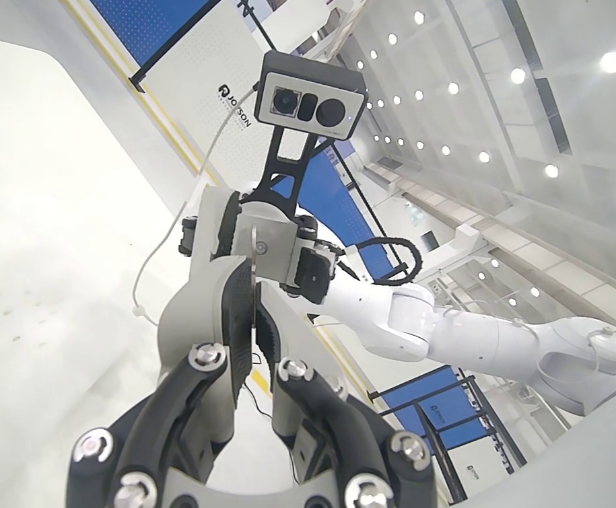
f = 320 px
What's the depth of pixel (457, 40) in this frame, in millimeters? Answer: 5409 mm.
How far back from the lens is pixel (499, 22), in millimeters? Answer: 4761 mm.
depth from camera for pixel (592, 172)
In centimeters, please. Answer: 470.2 cm.
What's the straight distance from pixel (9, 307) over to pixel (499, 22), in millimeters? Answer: 6171 mm.
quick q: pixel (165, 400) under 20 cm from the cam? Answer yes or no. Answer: Yes.
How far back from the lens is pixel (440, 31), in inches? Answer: 219.6 in.
